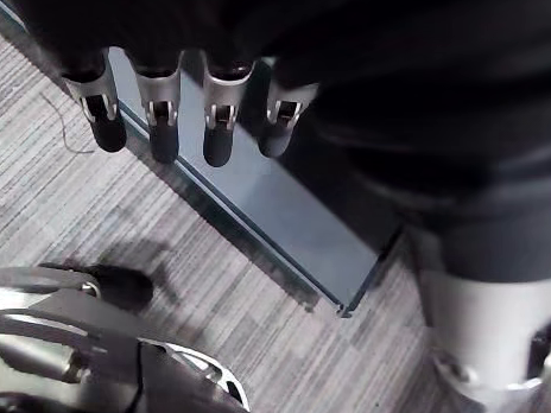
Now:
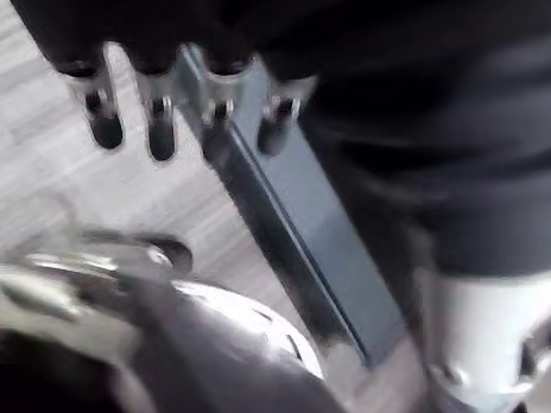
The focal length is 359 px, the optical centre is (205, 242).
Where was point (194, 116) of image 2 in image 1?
hidden
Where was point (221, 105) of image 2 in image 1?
on the gripper
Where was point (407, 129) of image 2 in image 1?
on the gripper
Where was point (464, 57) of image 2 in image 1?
on the gripper
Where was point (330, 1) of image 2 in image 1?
on the gripper
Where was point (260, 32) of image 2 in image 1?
on the gripper
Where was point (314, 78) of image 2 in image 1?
on the gripper
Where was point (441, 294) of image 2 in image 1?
on the gripper
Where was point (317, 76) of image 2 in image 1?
on the gripper
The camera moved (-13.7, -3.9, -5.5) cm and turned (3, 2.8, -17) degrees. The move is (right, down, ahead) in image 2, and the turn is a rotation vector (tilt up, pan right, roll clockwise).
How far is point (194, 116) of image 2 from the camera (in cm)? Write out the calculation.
Same point in image 1: hidden, so can't triangulate
Depth ≈ 64.1 cm
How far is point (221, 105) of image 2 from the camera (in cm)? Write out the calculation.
Same point in image 1: it moves with the camera, so can't triangulate
Depth ≈ 12.7 cm
